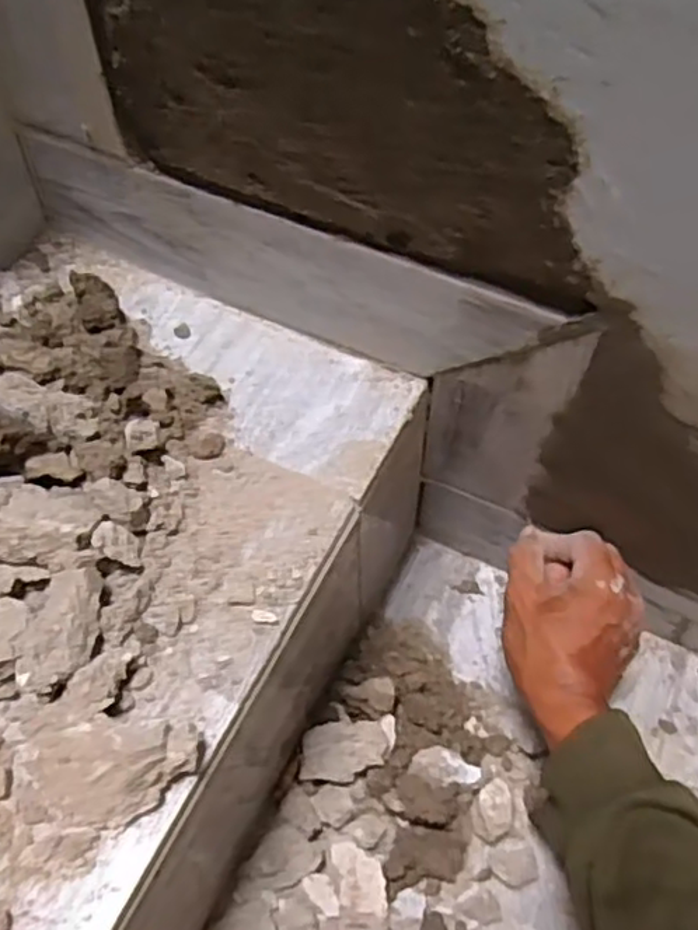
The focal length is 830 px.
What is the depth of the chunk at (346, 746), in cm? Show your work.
Opposite edges: (300, 756), (393, 747)
True size ≈ 6.0 cm
Size in the image = √((393 − 300)² + (756 − 747)²) = 93 px
Distance = focal length × true size ÷ size in the image = 830 × 6.0 ÷ 93 = 53.5 cm
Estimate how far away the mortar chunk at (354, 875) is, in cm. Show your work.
Opposite edges: (350, 841), (369, 915)
True size ≈ 4.6 cm
Size in the image = √((369 − 350)² + (915 − 841)²) = 76 px
Distance = focal length × true size ÷ size in the image = 830 × 4.6 ÷ 76 = 50.2 cm
